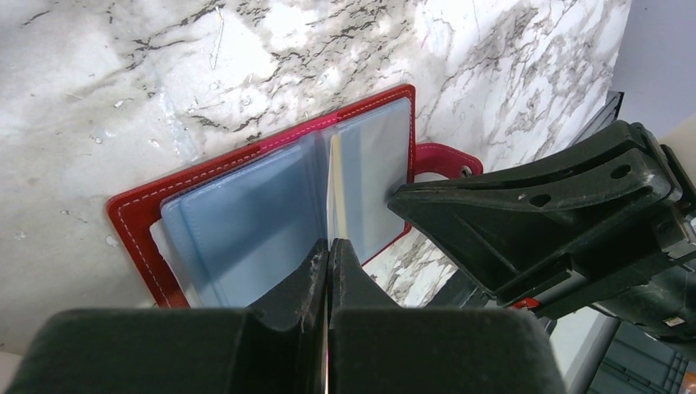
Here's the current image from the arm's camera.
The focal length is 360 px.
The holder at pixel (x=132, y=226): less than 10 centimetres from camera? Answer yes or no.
no
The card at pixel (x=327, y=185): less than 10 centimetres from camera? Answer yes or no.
no
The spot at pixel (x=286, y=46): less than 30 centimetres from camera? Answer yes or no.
yes
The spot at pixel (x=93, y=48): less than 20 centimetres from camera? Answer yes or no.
yes
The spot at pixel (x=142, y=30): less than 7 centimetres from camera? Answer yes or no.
no
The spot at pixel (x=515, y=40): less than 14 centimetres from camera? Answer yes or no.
no
